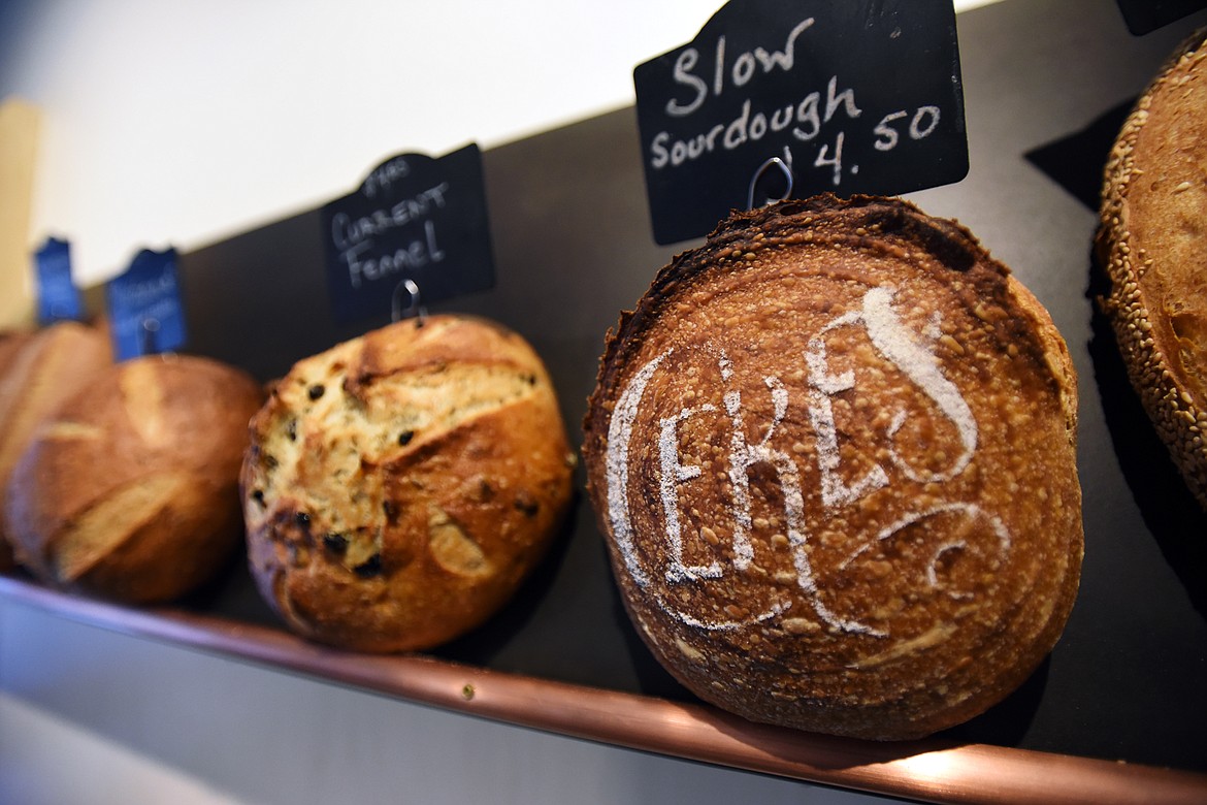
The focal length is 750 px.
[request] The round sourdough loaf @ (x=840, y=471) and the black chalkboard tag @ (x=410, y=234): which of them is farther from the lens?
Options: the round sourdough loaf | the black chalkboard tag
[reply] the black chalkboard tag
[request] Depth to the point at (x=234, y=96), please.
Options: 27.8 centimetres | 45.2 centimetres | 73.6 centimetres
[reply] 73.6 centimetres
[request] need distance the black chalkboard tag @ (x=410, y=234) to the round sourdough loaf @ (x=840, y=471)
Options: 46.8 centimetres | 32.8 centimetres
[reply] 32.8 centimetres
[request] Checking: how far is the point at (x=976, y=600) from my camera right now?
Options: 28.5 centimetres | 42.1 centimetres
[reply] 28.5 centimetres
